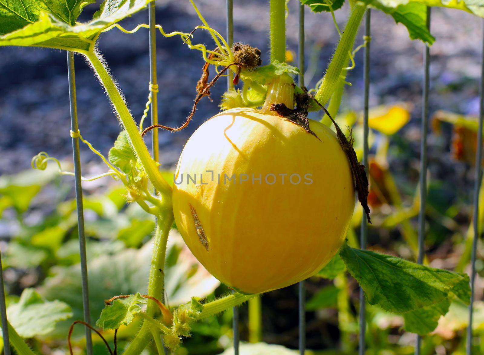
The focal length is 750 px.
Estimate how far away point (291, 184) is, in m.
0.522
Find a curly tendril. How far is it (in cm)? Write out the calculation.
Location: (46, 158)
Endpoints: (33, 156), (124, 175)
Span in the image = √((124 − 33)² + (175 − 156)²) = 93 px
Actual span ≈ 8.4 cm
Depth = focal length × actual span ÷ span in the image = 750 × 8.4 ÷ 93 = 67.7 cm
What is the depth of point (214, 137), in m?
0.542
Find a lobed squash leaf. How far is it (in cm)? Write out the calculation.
Location: (406, 286)
Endpoints: (341, 254), (467, 303)
Span in the image = √((467 − 341)² + (303 − 254)²) = 135 px
Actual span ≈ 11.4 cm
Depth = focal length × actual span ÷ span in the image = 750 × 11.4 ÷ 135 = 63.3 cm
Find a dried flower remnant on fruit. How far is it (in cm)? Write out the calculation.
Location: (341, 137)
Endpoints: (295, 95), (371, 222)
Span in the image = √((371 − 295)² + (222 − 95)²) = 148 px
Actual span ≈ 11.0 cm
Depth = focal length × actual span ÷ span in the image = 750 × 11.0 ÷ 148 = 55.7 cm
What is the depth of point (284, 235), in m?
0.527
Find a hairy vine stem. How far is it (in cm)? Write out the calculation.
Location: (130, 127)
Endpoints: (90, 51), (170, 205)
Span in the image = √((170 − 90)² + (205 − 51)²) = 174 px
Actual span ≈ 13.4 cm
Depth = focal length × actual span ÷ span in the image = 750 × 13.4 ÷ 174 = 57.8 cm
